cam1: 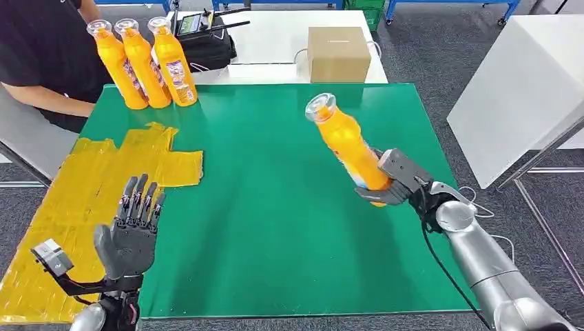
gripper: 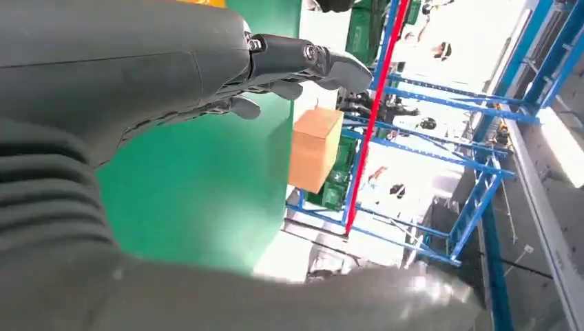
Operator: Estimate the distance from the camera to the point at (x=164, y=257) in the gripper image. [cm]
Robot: About 47.9 centimetres.
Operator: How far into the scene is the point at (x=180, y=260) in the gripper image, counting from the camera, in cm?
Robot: About 52.7 centimetres.
